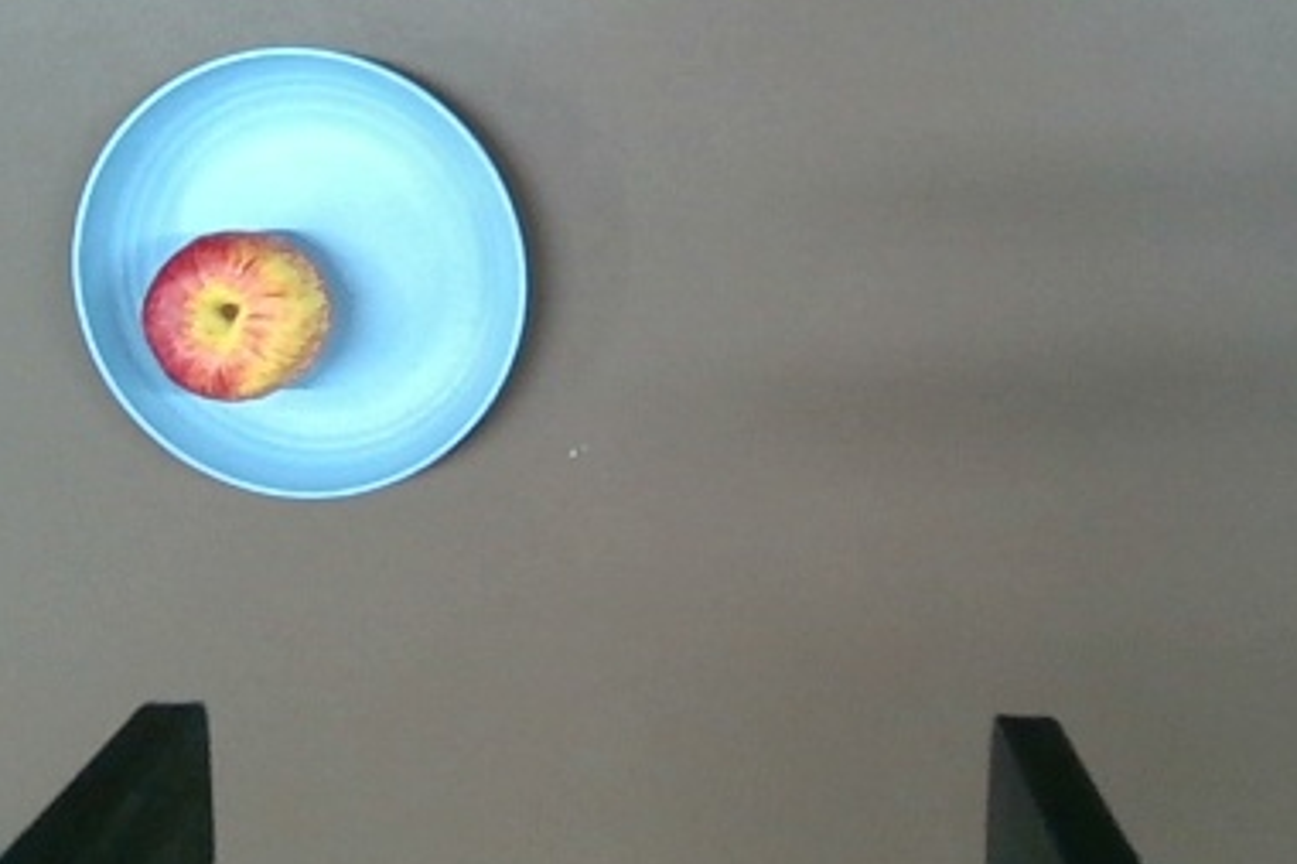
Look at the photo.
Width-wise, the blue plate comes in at 19.8cm.
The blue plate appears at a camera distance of 58.2cm.
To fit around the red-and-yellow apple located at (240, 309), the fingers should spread 7.4cm.
